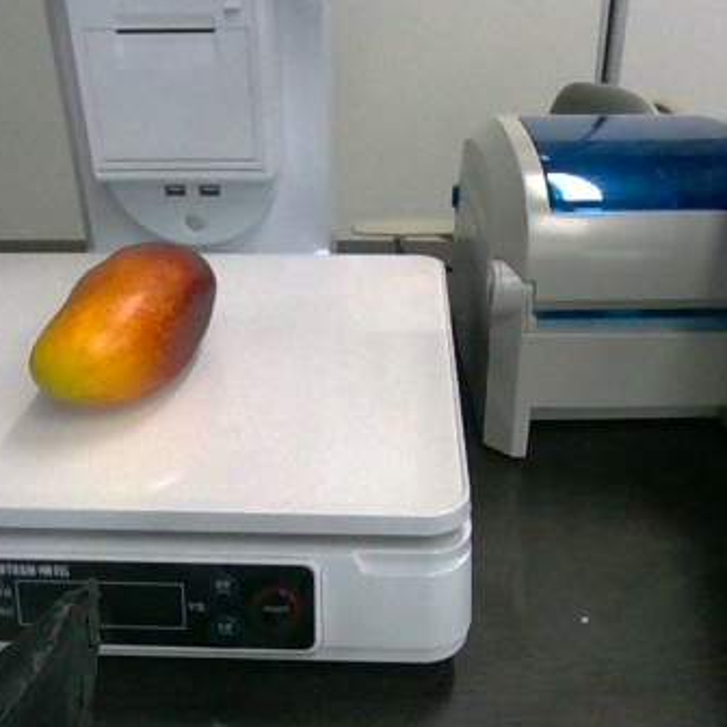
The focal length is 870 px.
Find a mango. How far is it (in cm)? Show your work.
Location: (126, 327)
Endpoints: (74, 289), (185, 369)
Size in the image = √((185 − 74)² + (369 − 289)²) = 137 px
Actual size ≈ 6.0 cm
Depth = focal length × actual size / size in the image = 870 × 6.0 / 137 = 38.1 cm
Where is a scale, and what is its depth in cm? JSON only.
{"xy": [308, 410], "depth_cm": 40.1}
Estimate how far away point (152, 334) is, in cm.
38.4
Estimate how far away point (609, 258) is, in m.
0.460
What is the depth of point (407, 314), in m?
0.493
